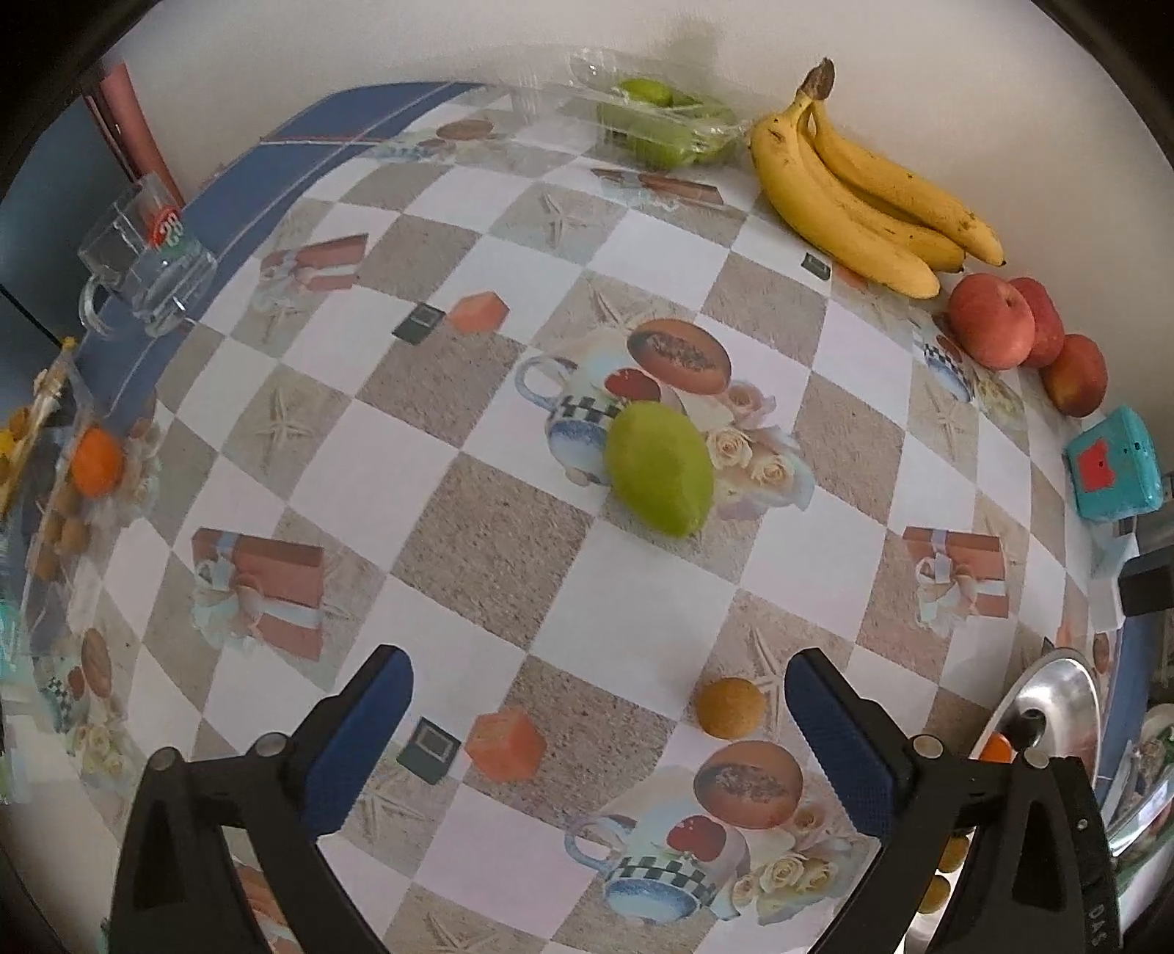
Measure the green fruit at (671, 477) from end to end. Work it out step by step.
Real size: about 4.9 cm
Edges: (616, 418), (707, 515)
Size in the image = sqrt((707 - 616)^2 + (515 - 418)^2) = 133 px
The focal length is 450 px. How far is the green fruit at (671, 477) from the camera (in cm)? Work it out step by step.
Depth = focal length * real size / size in the image = 450 * 4.9 / 133 = 16.6 cm
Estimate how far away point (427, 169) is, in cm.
23.6
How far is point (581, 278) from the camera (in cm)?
21.7
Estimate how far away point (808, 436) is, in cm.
20.1
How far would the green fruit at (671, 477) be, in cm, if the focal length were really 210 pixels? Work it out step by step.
Depth = focal length * real size / size in the image = 210 * 4.9 / 133 = 7.7 cm
